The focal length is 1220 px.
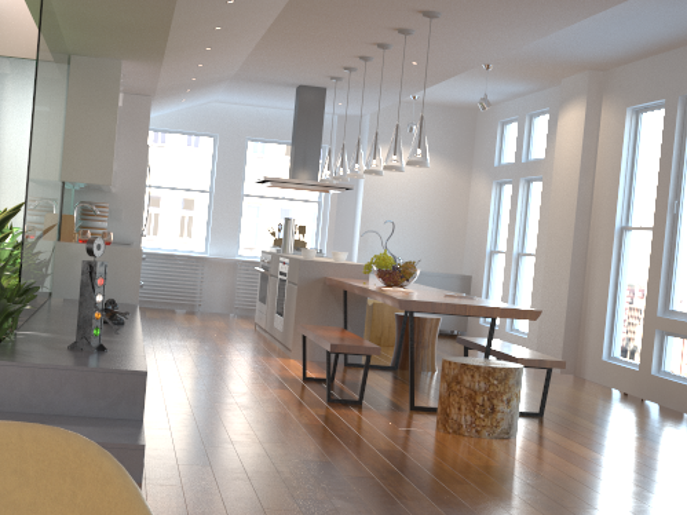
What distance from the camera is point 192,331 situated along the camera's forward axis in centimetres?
1190

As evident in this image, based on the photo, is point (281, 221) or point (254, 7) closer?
point (254, 7)

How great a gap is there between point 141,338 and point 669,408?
4.20 metres

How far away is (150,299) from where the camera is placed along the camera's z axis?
1457 cm

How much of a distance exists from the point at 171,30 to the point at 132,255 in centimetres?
228

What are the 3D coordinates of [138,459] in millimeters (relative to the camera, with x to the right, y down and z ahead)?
(-807, 793, 4770)

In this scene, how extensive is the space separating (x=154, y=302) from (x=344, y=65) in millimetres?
5161

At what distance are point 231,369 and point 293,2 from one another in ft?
8.91

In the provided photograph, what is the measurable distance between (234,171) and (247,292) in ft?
4.86

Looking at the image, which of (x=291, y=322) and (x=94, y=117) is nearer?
(x=94, y=117)

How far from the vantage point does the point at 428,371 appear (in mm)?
10041

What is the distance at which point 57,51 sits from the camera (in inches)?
316

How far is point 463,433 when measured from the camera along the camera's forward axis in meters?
6.75

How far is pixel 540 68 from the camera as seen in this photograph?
1101 centimetres

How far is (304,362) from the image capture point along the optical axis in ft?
28.4

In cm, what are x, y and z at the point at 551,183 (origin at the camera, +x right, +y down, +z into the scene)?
(202, -72, 1196)

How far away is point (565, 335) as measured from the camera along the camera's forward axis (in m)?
10.9

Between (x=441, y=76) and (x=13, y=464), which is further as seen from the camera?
(x=441, y=76)

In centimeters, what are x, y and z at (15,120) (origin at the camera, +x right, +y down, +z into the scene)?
(-271, -113, 1005)

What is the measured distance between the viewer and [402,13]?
799cm

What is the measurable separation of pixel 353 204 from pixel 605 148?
4.81 metres

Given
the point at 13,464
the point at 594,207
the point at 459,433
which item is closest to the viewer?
the point at 13,464

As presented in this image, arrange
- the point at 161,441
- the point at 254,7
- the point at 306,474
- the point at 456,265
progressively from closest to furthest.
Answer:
the point at 306,474, the point at 161,441, the point at 254,7, the point at 456,265
